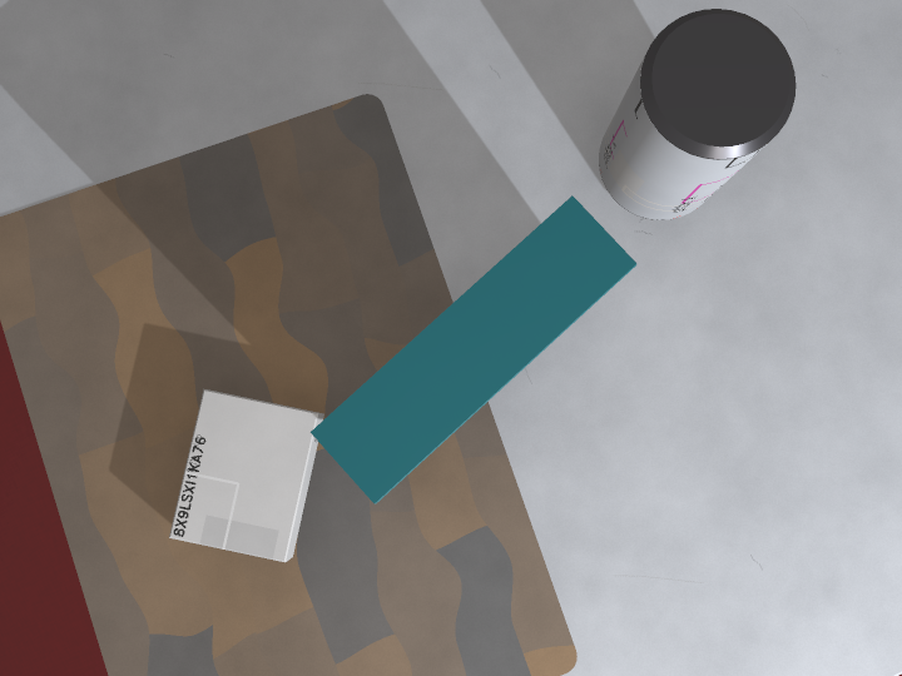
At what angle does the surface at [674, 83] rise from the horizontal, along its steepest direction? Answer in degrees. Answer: 0 deg
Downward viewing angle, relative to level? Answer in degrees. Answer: 84 deg
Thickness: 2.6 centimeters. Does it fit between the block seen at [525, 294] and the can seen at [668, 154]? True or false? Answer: True
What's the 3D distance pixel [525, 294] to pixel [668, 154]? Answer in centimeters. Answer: 8.9 centimeters
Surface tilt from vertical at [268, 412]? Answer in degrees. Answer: 90 deg
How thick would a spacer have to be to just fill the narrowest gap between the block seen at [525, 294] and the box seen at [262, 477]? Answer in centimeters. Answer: 1.1 centimeters
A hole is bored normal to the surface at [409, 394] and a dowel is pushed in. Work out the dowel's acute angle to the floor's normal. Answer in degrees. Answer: 0 deg
